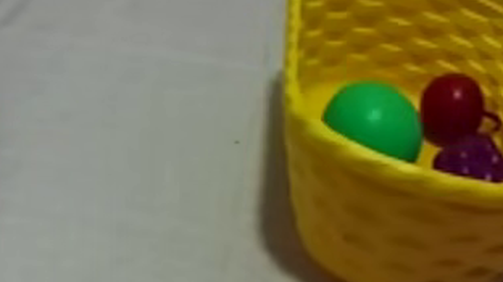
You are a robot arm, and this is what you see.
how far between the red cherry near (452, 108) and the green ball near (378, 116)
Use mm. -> About 81 millimetres.
